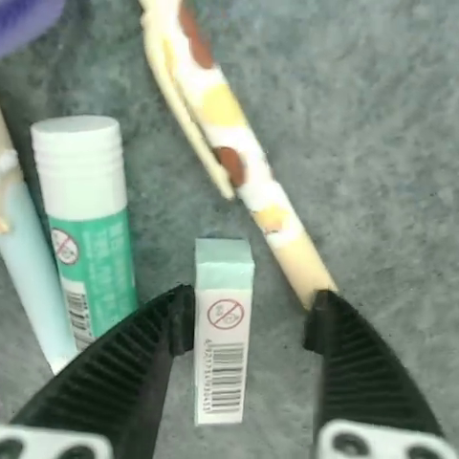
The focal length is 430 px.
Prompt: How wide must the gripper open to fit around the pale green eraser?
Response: 0.6 in

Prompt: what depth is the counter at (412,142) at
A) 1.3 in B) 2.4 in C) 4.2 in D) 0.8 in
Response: C)

